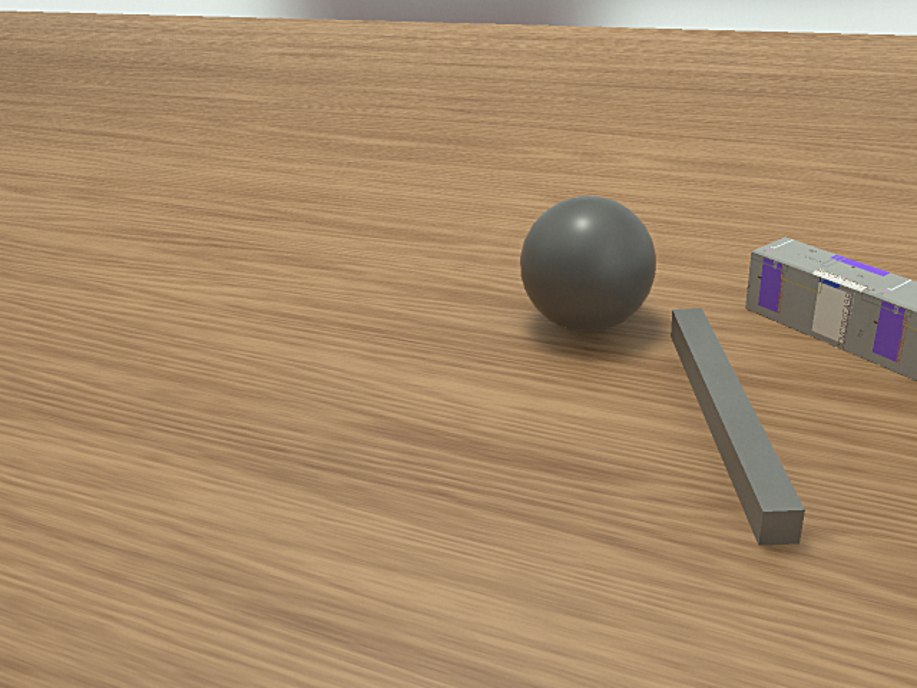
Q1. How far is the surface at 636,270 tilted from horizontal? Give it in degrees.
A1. 77

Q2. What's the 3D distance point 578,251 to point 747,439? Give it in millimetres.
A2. 102

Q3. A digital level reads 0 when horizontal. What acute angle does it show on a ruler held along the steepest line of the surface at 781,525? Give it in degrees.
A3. 90

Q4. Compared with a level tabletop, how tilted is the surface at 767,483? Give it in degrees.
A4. 0

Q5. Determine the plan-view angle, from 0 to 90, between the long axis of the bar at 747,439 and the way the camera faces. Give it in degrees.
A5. 2

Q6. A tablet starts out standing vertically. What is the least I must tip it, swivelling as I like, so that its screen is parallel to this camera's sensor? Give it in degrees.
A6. 29

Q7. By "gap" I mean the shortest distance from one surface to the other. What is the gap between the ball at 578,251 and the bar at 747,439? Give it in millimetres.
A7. 11

